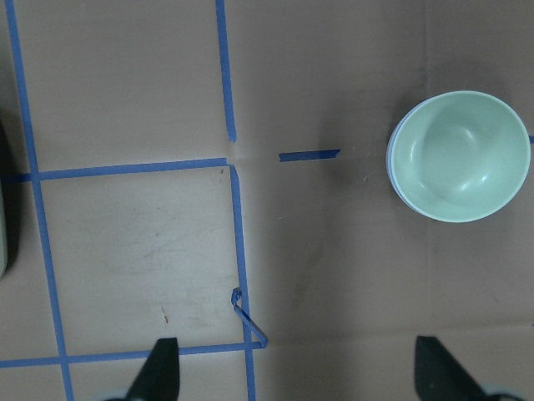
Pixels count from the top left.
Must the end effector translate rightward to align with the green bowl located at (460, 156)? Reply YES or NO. YES
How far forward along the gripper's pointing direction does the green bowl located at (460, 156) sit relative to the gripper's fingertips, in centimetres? 30.8
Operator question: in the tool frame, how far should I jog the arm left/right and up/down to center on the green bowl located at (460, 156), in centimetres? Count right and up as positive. (21.6, 7.9)
